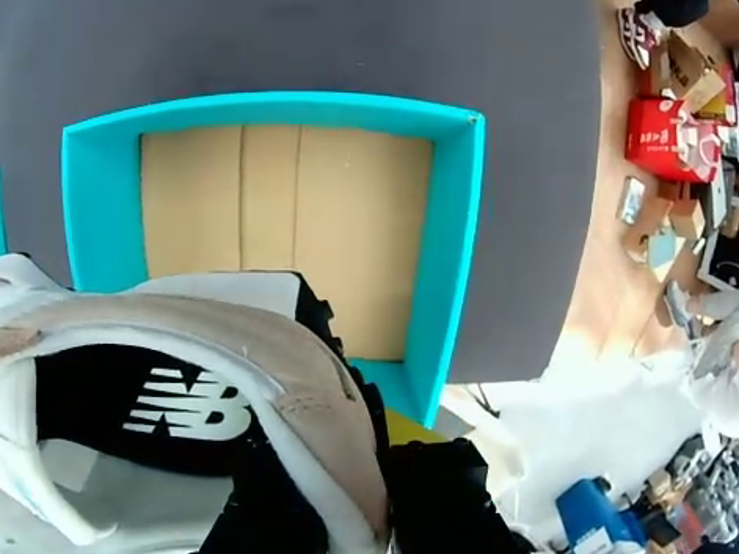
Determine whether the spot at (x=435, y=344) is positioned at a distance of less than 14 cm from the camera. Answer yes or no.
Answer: No.
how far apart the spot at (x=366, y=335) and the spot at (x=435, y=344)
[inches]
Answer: 5.3 in.
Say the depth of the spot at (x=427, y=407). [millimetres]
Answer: 297 mm.
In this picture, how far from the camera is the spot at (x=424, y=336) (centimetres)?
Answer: 34.1 cm.
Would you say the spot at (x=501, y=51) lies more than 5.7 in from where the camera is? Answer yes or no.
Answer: Yes.
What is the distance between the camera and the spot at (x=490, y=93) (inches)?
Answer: 12.8 in.
